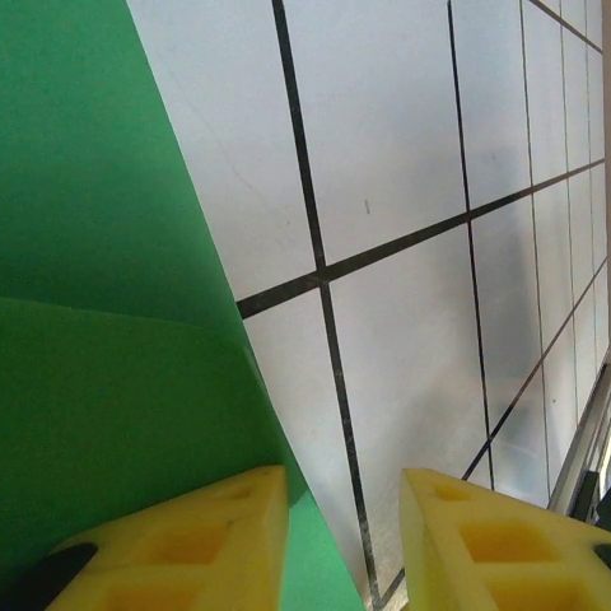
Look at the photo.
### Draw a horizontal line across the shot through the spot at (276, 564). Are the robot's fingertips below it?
No.

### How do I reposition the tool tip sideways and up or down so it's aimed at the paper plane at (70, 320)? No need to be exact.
Left by 4 centimetres and up by 4 centimetres.

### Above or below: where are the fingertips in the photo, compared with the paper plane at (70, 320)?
Below.

